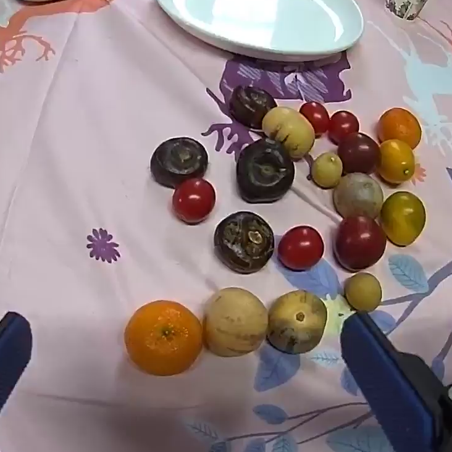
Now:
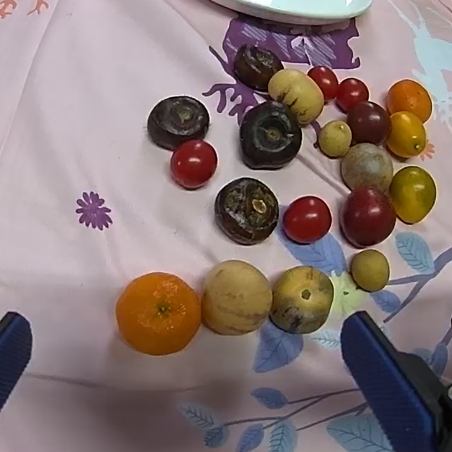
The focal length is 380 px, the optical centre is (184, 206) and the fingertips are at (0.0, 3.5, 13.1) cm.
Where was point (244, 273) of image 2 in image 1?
[241, 298]
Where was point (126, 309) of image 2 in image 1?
[134, 333]
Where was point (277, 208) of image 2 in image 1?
[272, 238]
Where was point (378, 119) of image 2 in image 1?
[367, 149]
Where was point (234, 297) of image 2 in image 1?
[233, 320]
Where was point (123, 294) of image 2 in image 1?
[131, 320]
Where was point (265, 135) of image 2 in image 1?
[259, 171]
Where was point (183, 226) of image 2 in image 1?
[186, 258]
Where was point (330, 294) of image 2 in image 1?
[323, 316]
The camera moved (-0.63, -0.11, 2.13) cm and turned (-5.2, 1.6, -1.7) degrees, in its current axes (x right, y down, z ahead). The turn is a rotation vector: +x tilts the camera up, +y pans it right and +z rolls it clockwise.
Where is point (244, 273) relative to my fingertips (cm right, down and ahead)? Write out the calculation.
Match in image 1: (241, 298)
Lens distortion: small
Corrected for the turn = (241, 298) rotated by (5.2, -1.6, 1.7) degrees = (227, 263)
Shift in x = 227 - 244 = -17 px
Pixels from centre = 227 - 184 = 43 px
Depth = (focal length · move right - pixels from centre · move ahead) / shift = (380 · (-0.63) - 43 · 2.13) / (-17) = (-239.4 - 91.59) / (-17) = -330.99 / (-17) = 19.5 cm
Right of the camera = (x - centre x) · depth / focal length = (244 - 184) · 19.5 / 380 = 3.1 cm
Down from the camera = (y - centre y) · depth / focal length = (273 - 206) · 19.5 / 380 = 3.4 cm
From the fingertips = (right, down, depth) - fingertips = (3.1, 3.4, 19.5) - (0.0, 3.5, 13.1) = (3.1, -0.1, 6.4) cm
Between the fingers? no
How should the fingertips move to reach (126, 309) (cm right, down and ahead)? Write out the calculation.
Match in image 1: (134, 333)
Lens distortion: too large to triangulate
Depth by eye ≈ 19.2 cm
Right of the camera ≈ -3.0 cm
Down from the camera ≈ 5.4 cm
From the fingertips = (right, down, depth) - fingertips = (-3.0, 5.4, 19.2) - (0.0, 3.5, 13.1) = (-3.0, 1.9, 6.1) cm
Between the fingers? no
